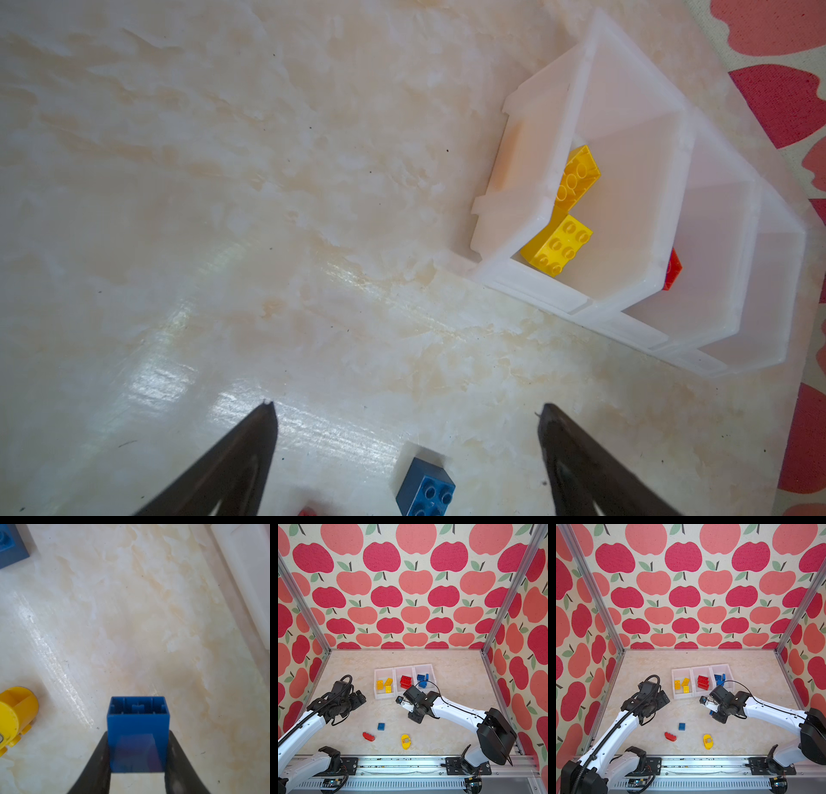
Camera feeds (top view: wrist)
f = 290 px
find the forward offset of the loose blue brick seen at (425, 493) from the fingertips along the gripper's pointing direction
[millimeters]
53 millimeters
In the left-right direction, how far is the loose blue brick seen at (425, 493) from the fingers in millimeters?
right: 14 millimeters
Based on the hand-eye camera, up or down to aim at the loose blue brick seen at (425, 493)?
down
